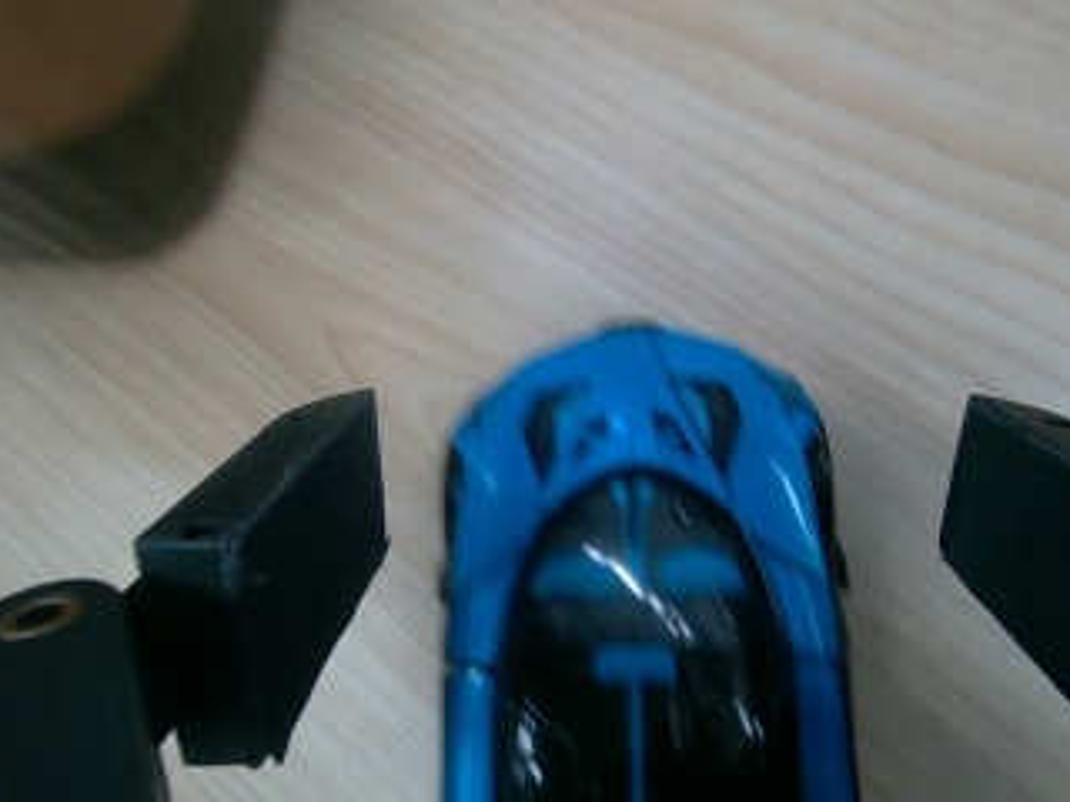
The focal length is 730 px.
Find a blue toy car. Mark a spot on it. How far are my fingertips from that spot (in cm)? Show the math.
Where the fingertips would meet: pixel (648, 442), depth ≈ 11.2 cm
Blue toy car: pixel (647, 646), depth ≈ 10.6 cm
Ahead = object depth − fingertip depth = 10.6 − 11.2 = -0.6 cm
Right of the fingertips ≈ -0.1 cm
Down from the fingertips ≈ 2.9 cm
Distance = √(ahead² + right² + down²) = √((-0.6)² + (-0.1)² + 2.9²) = 3.0 cm
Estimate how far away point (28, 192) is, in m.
0.19
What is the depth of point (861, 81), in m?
0.17
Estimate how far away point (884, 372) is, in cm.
14.8
